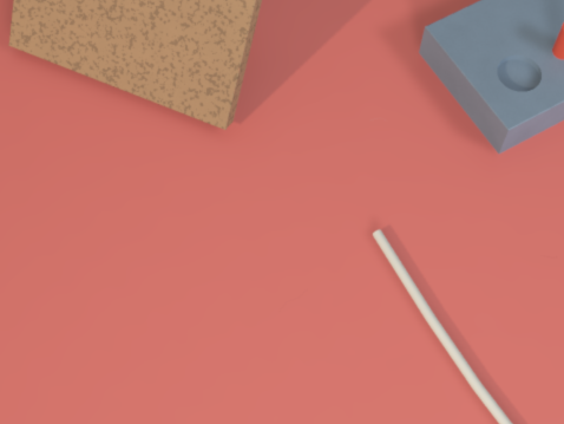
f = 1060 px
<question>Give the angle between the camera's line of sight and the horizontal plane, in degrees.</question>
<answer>63</answer>
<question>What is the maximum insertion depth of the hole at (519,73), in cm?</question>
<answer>0.4</answer>
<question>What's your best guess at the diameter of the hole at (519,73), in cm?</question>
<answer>2.4</answer>
